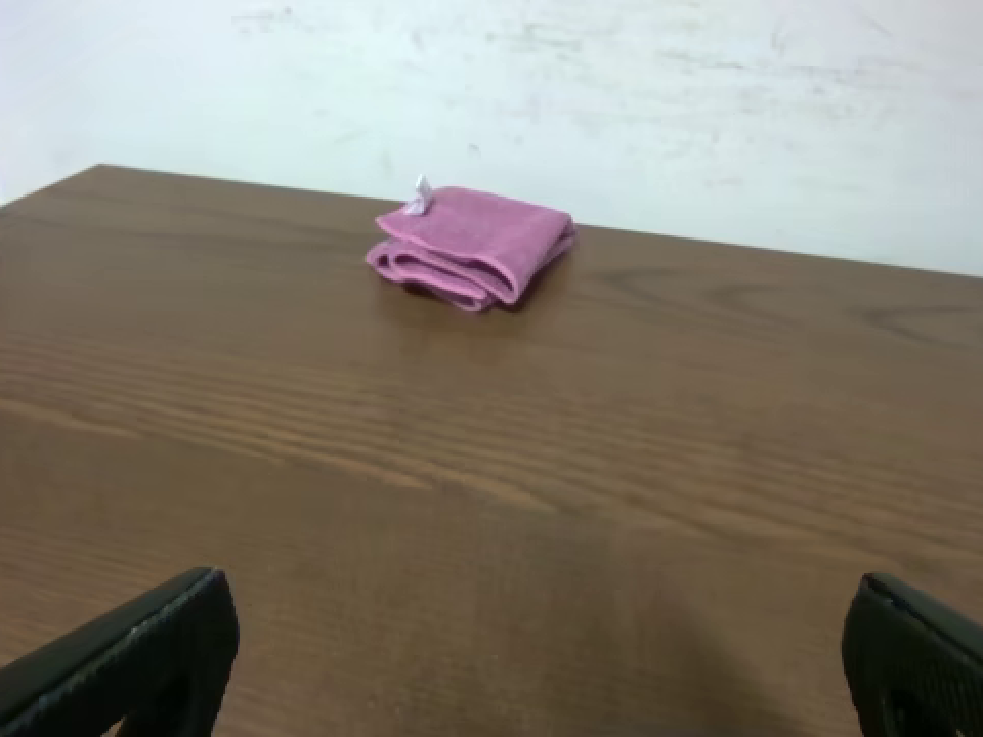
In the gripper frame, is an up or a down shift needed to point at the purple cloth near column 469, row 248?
Move down.
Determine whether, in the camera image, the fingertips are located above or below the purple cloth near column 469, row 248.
In the camera image, the fingertips are below the purple cloth near column 469, row 248.
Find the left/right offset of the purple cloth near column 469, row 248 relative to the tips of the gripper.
Just about 4.5 centimetres to the left.
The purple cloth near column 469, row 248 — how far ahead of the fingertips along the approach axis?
Estimated 37.9 centimetres.
